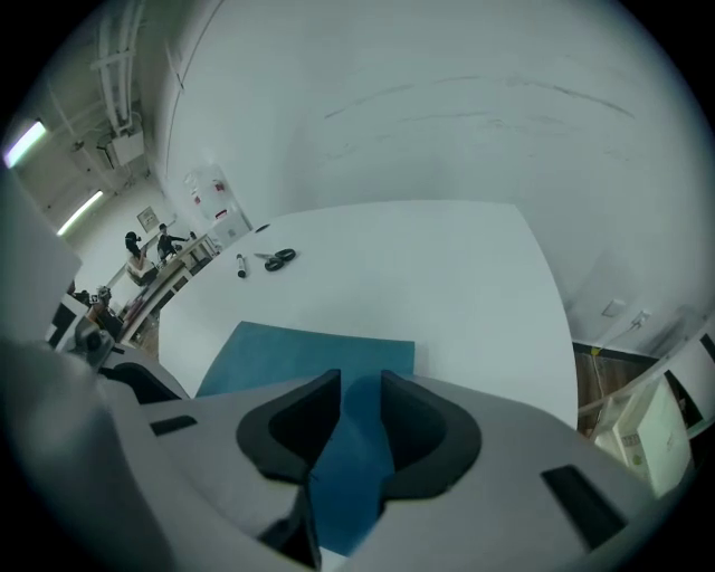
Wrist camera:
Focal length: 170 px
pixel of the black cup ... no black cup visible
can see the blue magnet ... no
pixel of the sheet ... (313, 358)
